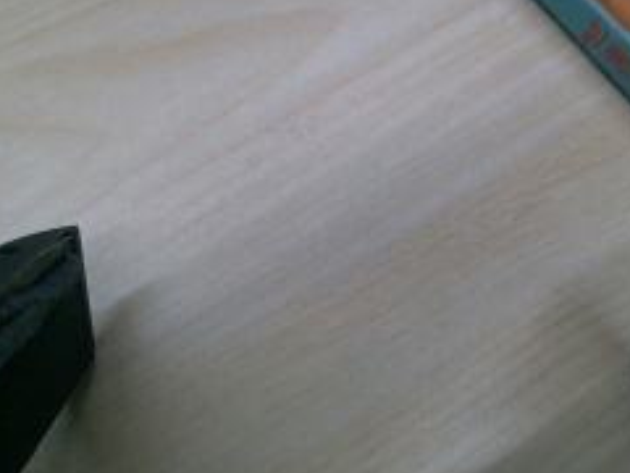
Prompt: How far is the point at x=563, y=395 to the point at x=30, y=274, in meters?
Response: ~0.083 m.

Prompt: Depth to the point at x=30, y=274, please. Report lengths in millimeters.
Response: ~71 mm.

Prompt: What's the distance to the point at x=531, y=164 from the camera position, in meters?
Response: ~0.110 m.

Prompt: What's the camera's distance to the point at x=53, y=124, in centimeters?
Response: ~11.4 cm.

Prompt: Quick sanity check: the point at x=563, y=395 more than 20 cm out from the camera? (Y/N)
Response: N.

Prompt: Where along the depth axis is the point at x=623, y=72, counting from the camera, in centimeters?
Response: ~11.6 cm.

